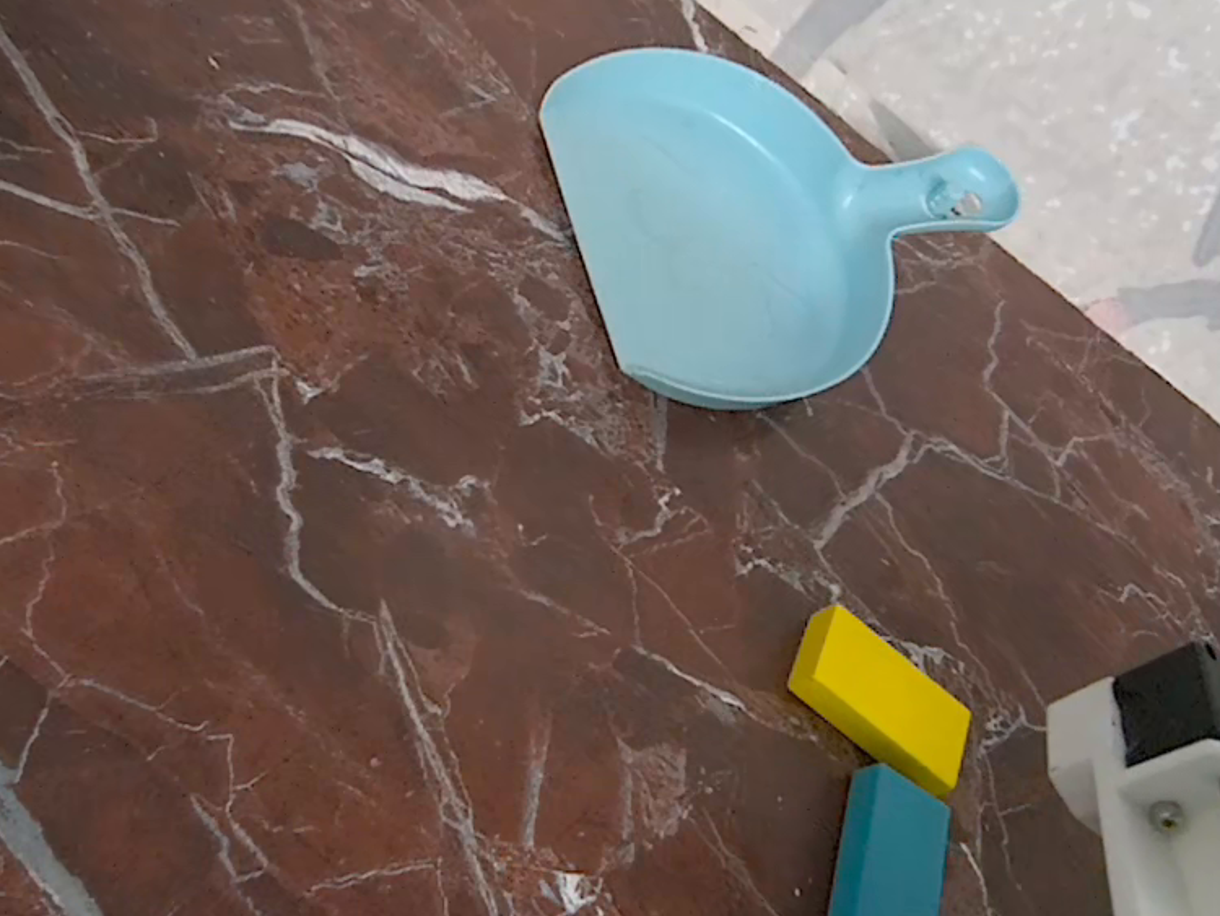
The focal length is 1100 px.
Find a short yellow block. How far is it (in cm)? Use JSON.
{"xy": [866, 689], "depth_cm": 36.1}
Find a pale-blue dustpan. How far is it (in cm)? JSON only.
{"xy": [736, 226], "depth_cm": 44.3}
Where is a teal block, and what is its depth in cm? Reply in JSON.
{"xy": [888, 884], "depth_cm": 33.3}
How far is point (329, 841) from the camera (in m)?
0.283
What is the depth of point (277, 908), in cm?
27.1
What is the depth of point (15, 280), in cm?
30.7
